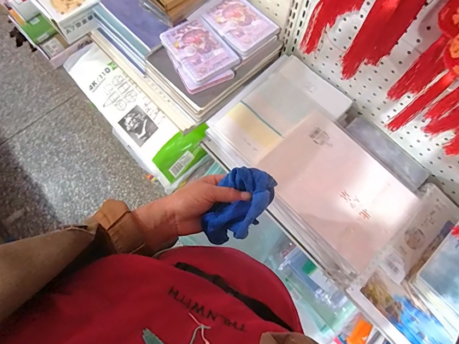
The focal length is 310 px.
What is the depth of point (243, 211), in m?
0.396
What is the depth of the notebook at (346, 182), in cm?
55.0
